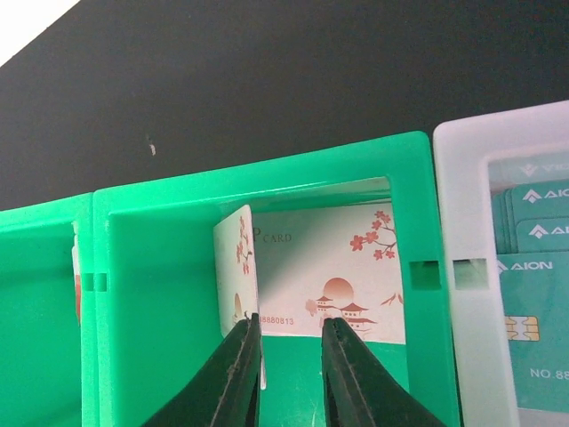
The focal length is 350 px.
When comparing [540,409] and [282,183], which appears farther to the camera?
[540,409]

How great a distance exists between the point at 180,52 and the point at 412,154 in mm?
188

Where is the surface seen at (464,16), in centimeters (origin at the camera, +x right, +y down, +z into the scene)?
(7.9, -8.5, 14.8)

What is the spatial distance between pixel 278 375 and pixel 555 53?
186mm

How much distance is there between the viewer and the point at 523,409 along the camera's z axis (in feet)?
0.39

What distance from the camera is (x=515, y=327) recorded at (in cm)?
12.1

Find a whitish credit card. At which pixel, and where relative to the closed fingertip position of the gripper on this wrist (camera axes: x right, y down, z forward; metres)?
(236,267), offset (-0.021, -0.012, 0.047)

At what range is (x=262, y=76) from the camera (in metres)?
0.19

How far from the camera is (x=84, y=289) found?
0.13 metres

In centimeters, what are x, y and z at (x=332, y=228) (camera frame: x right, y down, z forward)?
(2.1, 0.6, 14.3)

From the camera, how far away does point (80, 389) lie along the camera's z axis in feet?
0.75

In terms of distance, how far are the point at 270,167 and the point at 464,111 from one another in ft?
0.32

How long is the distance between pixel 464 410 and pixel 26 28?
0.40m

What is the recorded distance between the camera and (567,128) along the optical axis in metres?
0.07

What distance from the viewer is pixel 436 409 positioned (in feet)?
0.26

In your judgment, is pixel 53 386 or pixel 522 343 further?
pixel 53 386

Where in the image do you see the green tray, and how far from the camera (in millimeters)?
[258,182], 101 millimeters

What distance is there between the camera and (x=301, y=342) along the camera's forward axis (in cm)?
17.2

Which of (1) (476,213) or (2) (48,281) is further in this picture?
(2) (48,281)
